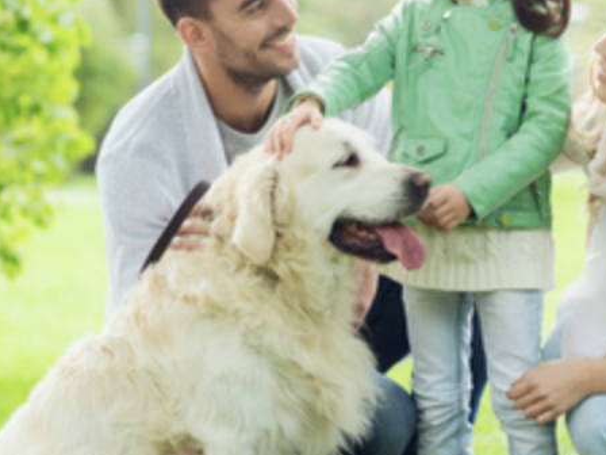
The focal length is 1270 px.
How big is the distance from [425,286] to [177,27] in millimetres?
1518

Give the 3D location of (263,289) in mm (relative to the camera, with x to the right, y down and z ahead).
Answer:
(-120, 185, 3834)

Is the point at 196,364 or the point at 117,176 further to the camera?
the point at 117,176

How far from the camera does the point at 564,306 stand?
4.02m

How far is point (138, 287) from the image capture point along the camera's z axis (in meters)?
4.00

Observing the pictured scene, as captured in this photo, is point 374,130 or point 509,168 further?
point 374,130

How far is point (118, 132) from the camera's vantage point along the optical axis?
4.66 meters

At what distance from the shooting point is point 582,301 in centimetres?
395

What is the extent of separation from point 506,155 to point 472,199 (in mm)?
179

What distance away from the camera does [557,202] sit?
1120 inches

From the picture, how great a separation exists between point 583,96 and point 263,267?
123cm

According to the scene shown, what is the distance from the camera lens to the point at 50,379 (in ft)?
12.8

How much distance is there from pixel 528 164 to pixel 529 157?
0.07ft

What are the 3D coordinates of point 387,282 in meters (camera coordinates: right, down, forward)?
(0.33, 0.21, 4.89)

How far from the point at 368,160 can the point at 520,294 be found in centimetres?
62

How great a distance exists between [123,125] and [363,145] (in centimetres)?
122

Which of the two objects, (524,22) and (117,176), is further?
(117,176)

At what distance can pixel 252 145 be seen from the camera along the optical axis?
4791 mm

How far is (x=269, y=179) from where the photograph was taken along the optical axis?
3760 mm

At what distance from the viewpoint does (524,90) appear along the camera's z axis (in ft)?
12.6

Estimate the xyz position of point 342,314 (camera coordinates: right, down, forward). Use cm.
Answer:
(13, 27, 400)
